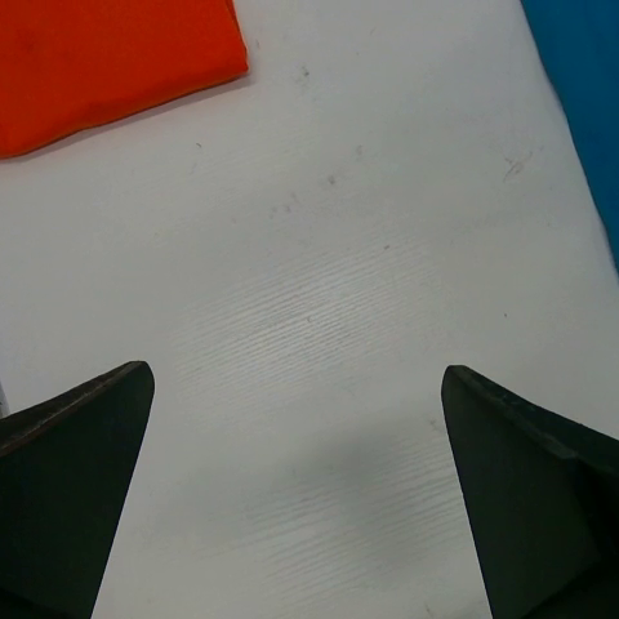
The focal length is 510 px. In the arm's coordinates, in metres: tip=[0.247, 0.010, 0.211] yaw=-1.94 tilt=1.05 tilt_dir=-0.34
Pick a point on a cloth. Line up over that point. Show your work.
Cloth: at (12, 76)
Where the gripper would land: (323, 390)
Error right in the image ~ -0.225 m
Error up in the image ~ 0.225 m
Image right, in the arm's axes = (cos(yaw), sin(yaw)) = (cos(-1.94), sin(-1.94)) = (-0.361, -0.933)
Image up, in the arm's axes = (-sin(yaw), cos(yaw)) = (0.933, -0.361)
Move = error right * image right + error up * image up = -0.225 * (-0.361, -0.933) + 0.225 * (0.933, -0.361) = (0.291, 0.129) m
New position = tip + move = (0.247, 0.010) + (0.291, 0.129) = (0.538, 0.139) m
Length of the move = sqrt(0.291**2 + 0.129**2) = 0.318 m
Lined up to begin with (within 0.02 m)? 0.318 >= 0.02, so no
